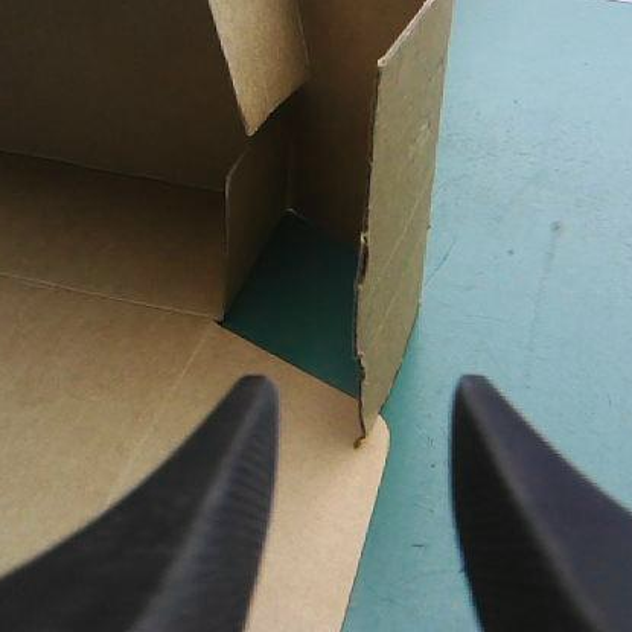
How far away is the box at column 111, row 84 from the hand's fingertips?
about 29.5 cm
